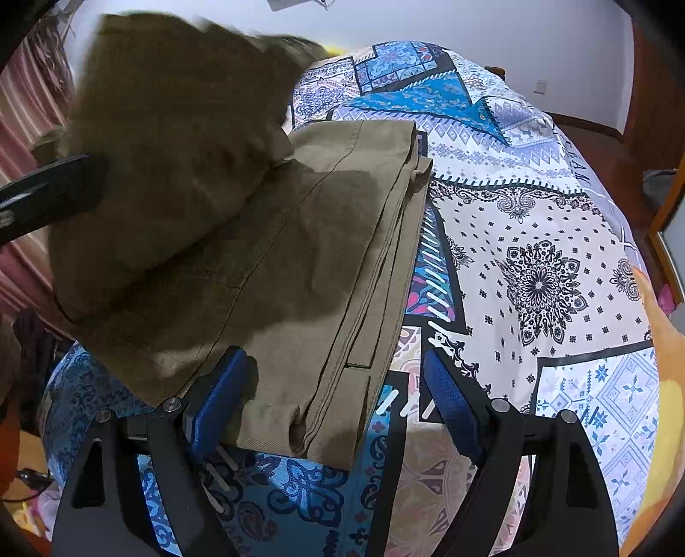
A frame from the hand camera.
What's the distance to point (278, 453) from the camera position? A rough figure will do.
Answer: The camera is 8 cm from point (278, 453).
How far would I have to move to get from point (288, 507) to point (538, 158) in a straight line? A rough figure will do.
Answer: 45 cm
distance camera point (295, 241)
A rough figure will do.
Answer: I'd say 15 cm.
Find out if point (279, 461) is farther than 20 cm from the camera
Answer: No
